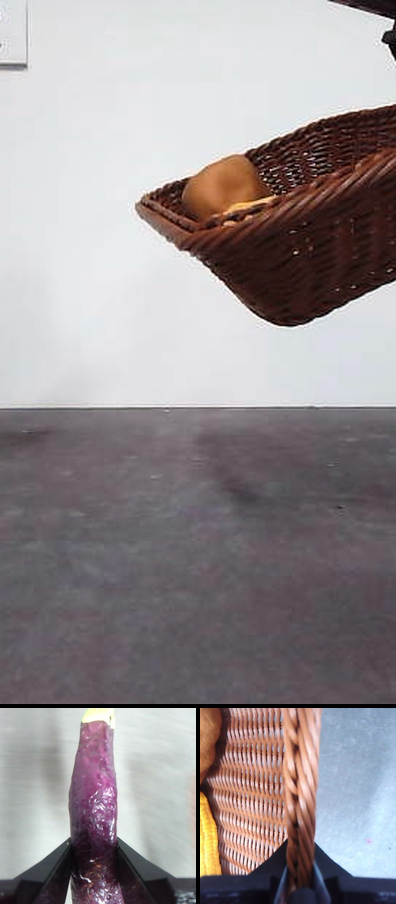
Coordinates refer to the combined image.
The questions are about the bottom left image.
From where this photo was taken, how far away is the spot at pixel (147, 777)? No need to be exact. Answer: I'd estimate 45cm.
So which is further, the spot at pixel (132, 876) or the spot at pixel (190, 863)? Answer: The spot at pixel (190, 863) is further.
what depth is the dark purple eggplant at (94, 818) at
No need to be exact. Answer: About 11cm from the camera.
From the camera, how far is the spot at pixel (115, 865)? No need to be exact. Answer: Somewhere near 12cm.
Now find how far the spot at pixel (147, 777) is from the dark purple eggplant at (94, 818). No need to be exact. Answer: Roughly 37cm.
